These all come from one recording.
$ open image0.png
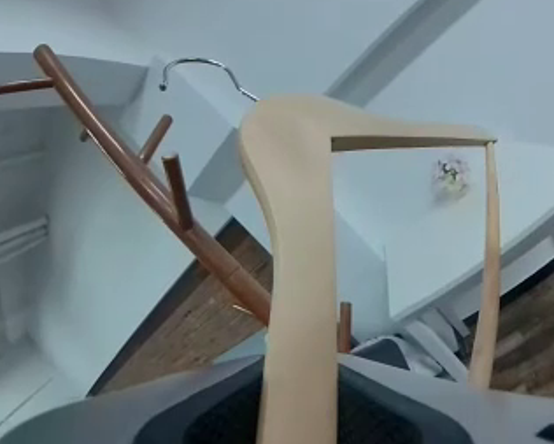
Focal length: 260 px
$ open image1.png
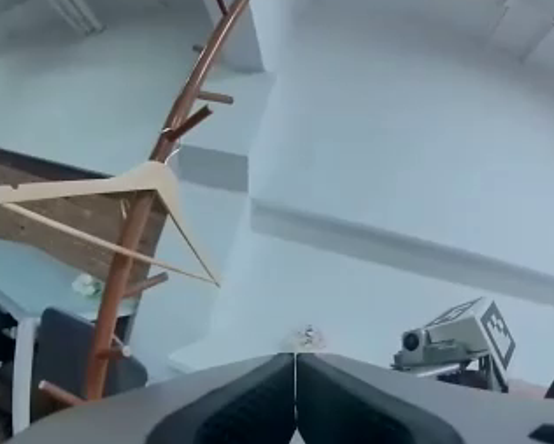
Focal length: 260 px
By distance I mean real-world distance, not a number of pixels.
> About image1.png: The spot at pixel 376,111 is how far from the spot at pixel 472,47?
approximately 40.4 inches
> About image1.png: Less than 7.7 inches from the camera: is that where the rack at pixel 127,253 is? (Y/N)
N
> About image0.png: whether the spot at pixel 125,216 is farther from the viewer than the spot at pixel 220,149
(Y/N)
Y
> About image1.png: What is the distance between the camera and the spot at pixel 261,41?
approximately 45.6 inches
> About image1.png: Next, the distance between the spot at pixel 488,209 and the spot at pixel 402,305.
approximately 28.2 inches
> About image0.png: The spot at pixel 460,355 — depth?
approximately 45.7 inches
